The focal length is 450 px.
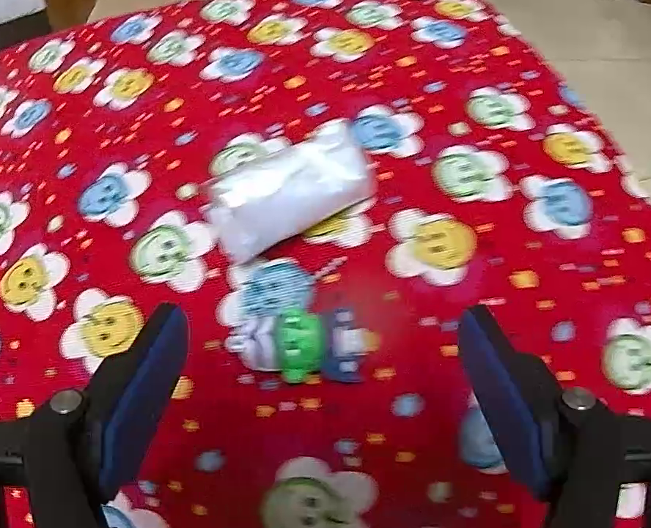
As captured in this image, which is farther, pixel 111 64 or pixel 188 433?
pixel 111 64

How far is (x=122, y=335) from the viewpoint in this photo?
6.74 inches

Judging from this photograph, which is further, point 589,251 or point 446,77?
point 446,77

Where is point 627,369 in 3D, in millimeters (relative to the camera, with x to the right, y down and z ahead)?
(129, 51, 160)

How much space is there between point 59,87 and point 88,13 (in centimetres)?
147.9

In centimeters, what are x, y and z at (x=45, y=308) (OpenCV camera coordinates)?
(-12.5, 2.5, 17.5)

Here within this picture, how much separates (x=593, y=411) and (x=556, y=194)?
16.3 centimetres

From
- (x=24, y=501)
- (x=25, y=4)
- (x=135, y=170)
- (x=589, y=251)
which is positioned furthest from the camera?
(x=25, y=4)

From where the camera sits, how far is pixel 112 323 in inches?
6.85

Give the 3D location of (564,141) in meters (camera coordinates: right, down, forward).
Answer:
(0.137, -0.066, 0.225)

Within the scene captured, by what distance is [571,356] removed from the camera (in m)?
0.17

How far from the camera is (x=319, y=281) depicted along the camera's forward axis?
0.606ft

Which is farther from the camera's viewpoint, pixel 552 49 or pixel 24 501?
pixel 552 49

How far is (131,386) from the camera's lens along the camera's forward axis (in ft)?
0.27

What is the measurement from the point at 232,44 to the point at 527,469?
0.951 ft

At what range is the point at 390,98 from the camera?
242 mm

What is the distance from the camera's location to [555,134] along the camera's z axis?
0.750ft

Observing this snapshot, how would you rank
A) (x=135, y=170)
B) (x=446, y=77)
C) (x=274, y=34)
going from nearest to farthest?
1. (x=135, y=170)
2. (x=446, y=77)
3. (x=274, y=34)

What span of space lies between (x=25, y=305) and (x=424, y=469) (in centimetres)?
18.1

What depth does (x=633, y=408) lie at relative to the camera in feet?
0.50

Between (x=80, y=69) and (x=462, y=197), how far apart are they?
0.27m

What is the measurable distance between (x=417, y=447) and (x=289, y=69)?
219 mm

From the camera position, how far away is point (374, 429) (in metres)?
0.15
